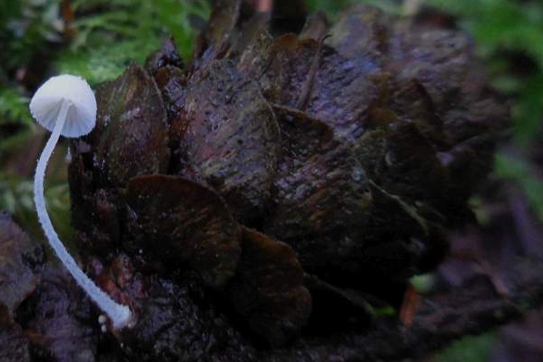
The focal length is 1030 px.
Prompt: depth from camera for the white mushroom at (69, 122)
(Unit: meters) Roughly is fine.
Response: About 0.08 meters.

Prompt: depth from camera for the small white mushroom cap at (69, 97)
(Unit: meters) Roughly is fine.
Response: About 0.08 meters.

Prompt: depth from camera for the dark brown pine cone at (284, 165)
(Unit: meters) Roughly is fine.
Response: About 0.08 meters.

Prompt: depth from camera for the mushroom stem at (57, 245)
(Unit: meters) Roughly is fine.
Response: About 0.08 meters.

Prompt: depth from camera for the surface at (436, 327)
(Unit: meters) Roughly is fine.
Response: About 0.09 meters.

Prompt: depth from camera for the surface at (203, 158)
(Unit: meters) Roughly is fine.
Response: About 0.08 meters.

